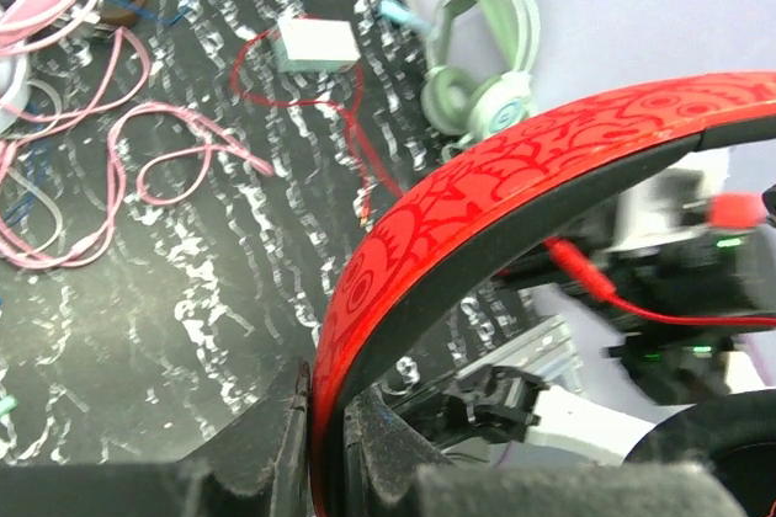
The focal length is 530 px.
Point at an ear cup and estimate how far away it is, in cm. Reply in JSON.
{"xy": [445, 107], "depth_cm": 81.5}
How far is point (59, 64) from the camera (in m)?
0.57
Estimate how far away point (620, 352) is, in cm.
41.9
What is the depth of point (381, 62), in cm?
81.8
